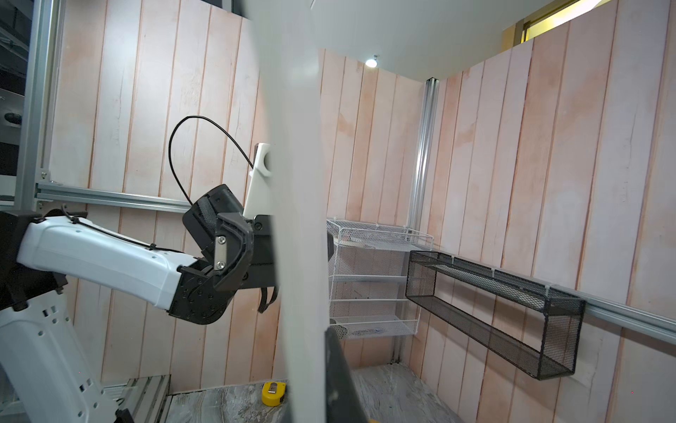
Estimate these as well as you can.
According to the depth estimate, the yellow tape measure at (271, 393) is 59 centimetres from the camera.
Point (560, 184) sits 52 centimetres from the camera.
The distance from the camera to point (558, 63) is 55 centimetres.
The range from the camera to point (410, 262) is 72 centimetres.
